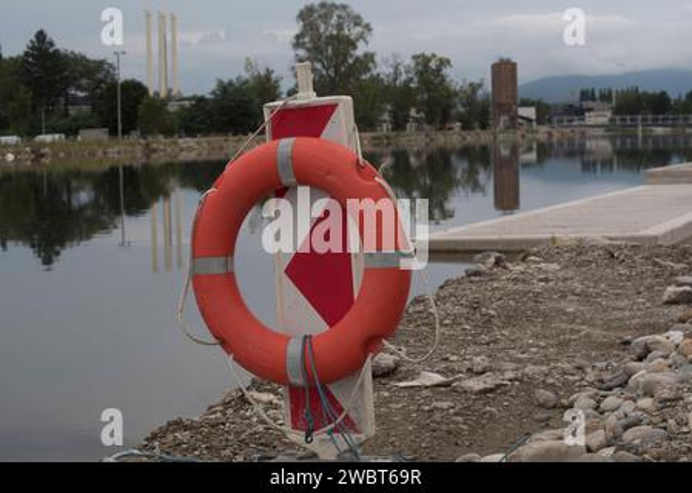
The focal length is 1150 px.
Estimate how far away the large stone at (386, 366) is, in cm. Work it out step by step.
Edges: (371, 364), (401, 364)
Actual span: about 12.4 cm
Span in pixels = 401 - 371 = 30 px
Distance = focal length * actual span / span in pixels = 1150 * 12.4 / 30 = 475.3 cm
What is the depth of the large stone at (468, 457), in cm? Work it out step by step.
Edges: (456, 459), (480, 458)
Actual span: about 7.6 cm
Span in pixels = sqrt((480 - 456)^2 + (459 - 458)^2) = 24 px
Distance = focal length * actual span / span in pixels = 1150 * 7.6 / 24 = 364.2 cm
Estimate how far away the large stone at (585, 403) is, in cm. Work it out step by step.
Edges: (573, 401), (596, 407)
Actual span: about 8.7 cm
Span in pixels = sqrt((596 - 573)^2 + (407 - 401)^2) = 24 px
Distance = focal length * actual span / span in pixels = 1150 * 8.7 / 24 = 416.9 cm
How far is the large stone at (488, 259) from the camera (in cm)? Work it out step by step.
Edges: (473, 260), (506, 260)
Actual span: about 24.6 cm
Span in pixels = 506 - 473 = 33 px
Distance = focal length * actual span / span in pixels = 1150 * 24.6 / 33 = 857.3 cm
